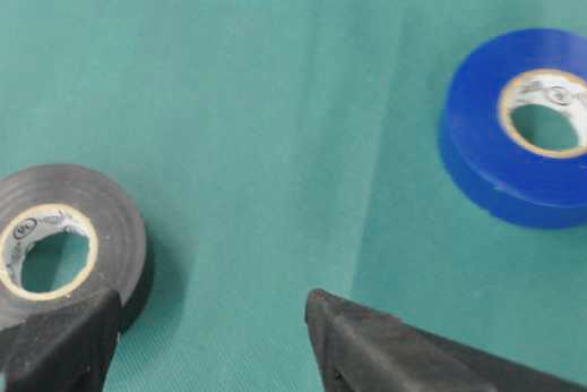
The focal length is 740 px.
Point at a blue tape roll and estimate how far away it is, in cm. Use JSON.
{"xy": [531, 186], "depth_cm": 25.2}
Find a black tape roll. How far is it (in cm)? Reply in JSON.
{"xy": [37, 203], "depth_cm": 26.3}
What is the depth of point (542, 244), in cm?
26.3
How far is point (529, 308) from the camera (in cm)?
25.5
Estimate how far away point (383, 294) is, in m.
0.26
